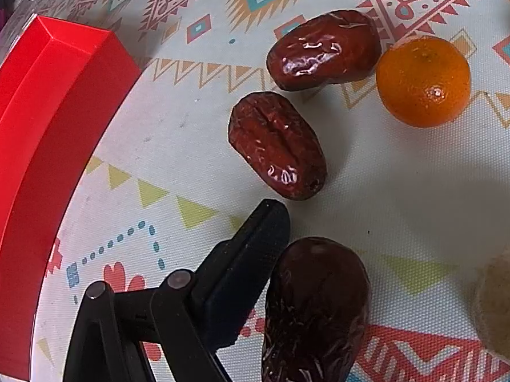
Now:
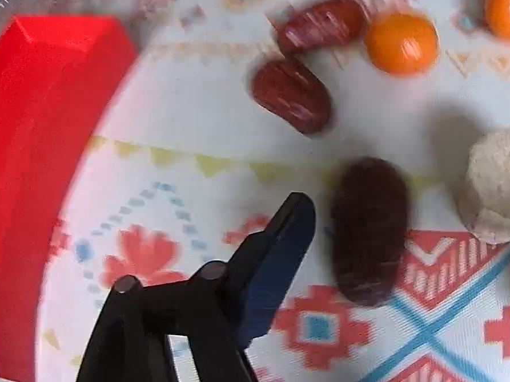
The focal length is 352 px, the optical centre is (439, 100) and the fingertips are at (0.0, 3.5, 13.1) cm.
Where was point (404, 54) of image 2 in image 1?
[420, 97]
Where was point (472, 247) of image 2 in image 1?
[481, 359]
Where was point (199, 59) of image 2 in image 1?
[197, 82]
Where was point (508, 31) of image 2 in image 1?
out of view
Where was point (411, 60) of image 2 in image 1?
[431, 105]
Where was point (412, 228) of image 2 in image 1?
[409, 329]
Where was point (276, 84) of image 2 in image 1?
[255, 131]
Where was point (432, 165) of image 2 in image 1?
[446, 247]
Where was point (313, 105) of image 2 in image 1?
[298, 162]
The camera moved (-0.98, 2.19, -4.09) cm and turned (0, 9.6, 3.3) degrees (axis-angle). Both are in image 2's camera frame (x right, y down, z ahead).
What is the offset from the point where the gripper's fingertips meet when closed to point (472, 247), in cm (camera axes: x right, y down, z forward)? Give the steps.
In image 1: (481, 359)
Lens distortion: too large to triangulate
Depth by eye ≈ 12.8 cm
Right of the camera ≈ 1.3 cm
Down from the camera ≈ 5.7 cm
From the fingertips = (right, down, depth) - fingertips = (1.3, 5.7, 12.8) - (0.0, 3.5, 13.1) = (1.3, 2.2, -0.3) cm
Is that point where the fingertips would close? no
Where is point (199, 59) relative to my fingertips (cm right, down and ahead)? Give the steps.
In image 1: (197, 82)
Lens distortion: large, but it has little effect on this depth
With the camera's turn undone = (197, 82) rotated by (0, -9.6, -3.3) degrees = (97, 97)
Parallax in x = 97 - 199 = -102 px
Pixels from centre = 97 - 439 = -342 px
Depth = (focal length · move right - pixels from centre · move ahead) / parallax = (352 · (-0.98) - (-342) · (-4.09)) / (-102) = (-344.96 - 1398.78) / (-102) = -1743.74 / (-102) = 17.1 cm
Right of the camera ≈ -14.1 cm
Down from the camera ≈ -2.4 cm
From the fingertips = (right, down, depth) - fingertips = (-14.1, -2.4, 17.1) - (0.0, 3.5, 13.1) = (-14.1, -5.9, 4.0) cm
Is that point where the fingertips would close? no
